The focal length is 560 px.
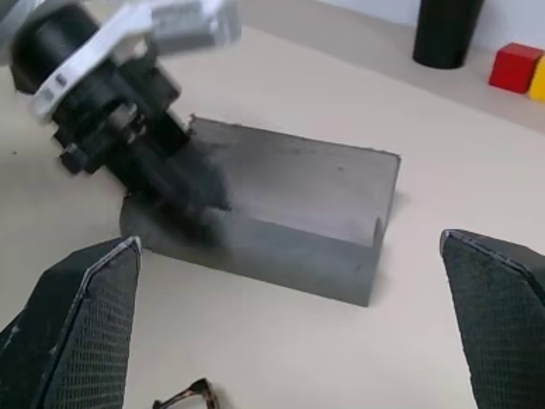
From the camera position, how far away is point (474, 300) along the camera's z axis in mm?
92

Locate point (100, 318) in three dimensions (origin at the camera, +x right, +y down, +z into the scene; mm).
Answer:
(-24, 16, 77)

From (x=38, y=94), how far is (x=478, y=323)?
0.236 metres

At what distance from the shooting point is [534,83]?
0.589m

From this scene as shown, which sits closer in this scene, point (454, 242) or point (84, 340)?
point (84, 340)

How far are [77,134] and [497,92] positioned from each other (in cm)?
48.3

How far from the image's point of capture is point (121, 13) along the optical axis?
0.852 ft

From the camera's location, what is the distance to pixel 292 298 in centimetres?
30.8

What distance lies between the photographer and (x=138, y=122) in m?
0.270

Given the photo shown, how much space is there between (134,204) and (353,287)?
133 mm

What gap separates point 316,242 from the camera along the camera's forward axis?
30.4cm

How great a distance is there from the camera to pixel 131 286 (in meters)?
0.096

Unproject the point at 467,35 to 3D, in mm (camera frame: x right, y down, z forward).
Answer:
(220, -191, 648)

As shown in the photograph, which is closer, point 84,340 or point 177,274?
point 84,340

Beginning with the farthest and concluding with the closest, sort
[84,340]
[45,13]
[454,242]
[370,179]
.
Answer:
[370,179] > [45,13] > [454,242] > [84,340]

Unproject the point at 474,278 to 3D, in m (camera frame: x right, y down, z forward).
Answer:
(0.033, 0.012, 0.092)

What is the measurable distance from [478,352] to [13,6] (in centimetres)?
26.4

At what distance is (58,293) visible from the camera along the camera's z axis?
72 mm

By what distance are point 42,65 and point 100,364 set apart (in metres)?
0.234

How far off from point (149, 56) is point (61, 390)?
238mm

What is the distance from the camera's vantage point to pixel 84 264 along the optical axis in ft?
0.263

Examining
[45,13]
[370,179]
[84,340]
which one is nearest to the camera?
[84,340]
